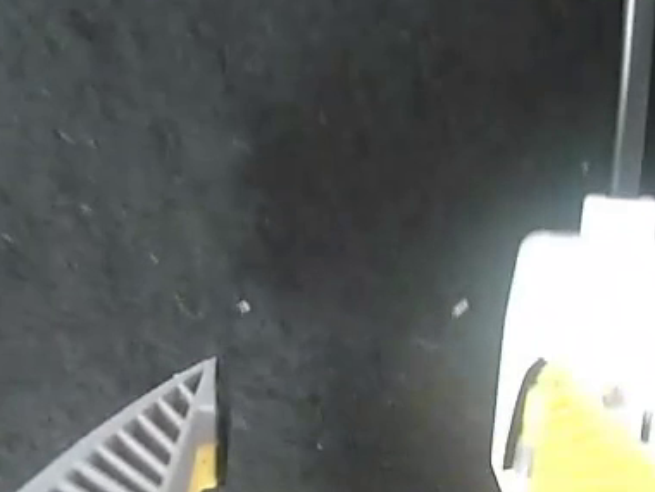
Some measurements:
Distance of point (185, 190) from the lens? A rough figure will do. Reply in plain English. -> Its depth is about 0.14 m.
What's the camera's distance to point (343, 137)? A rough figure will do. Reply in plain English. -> It's about 0.14 m away.
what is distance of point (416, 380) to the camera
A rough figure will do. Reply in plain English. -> 0.15 m.
